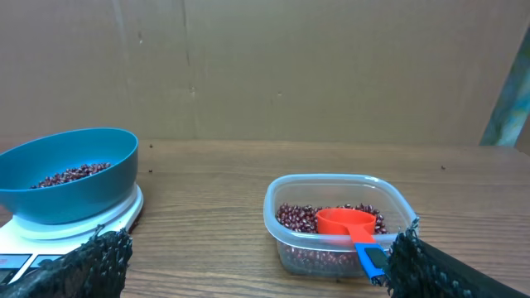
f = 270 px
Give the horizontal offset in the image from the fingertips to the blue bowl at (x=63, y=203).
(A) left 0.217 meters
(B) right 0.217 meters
(A)
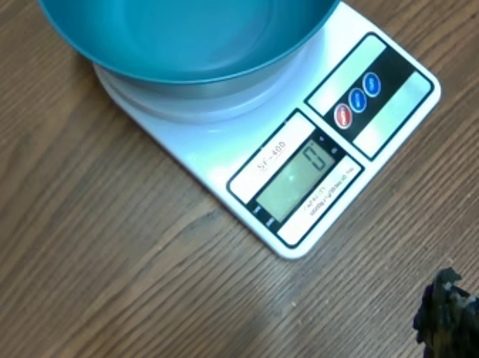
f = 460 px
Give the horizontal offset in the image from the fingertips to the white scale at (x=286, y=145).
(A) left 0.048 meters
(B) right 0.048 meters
(B)
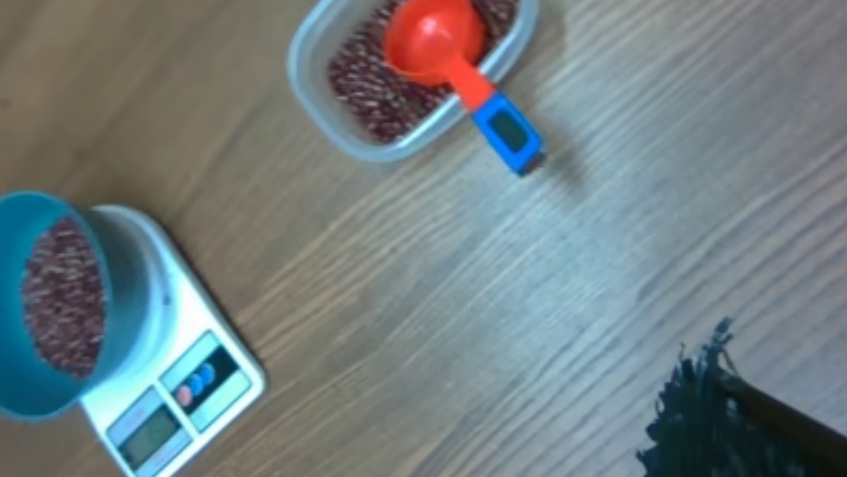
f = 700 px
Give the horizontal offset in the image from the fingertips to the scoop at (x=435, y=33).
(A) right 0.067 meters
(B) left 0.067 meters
(A)
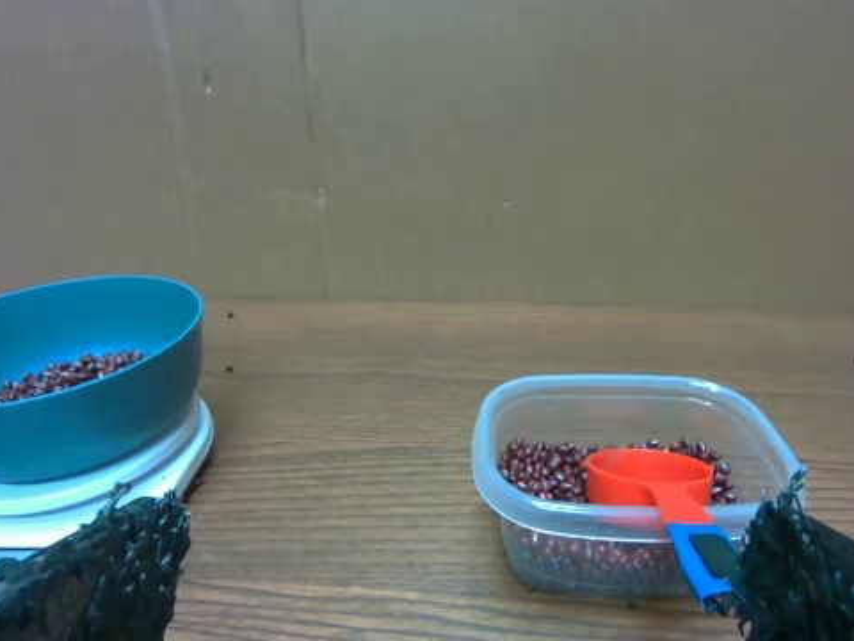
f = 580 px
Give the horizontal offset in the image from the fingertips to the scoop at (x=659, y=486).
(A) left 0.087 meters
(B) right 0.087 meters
(B)
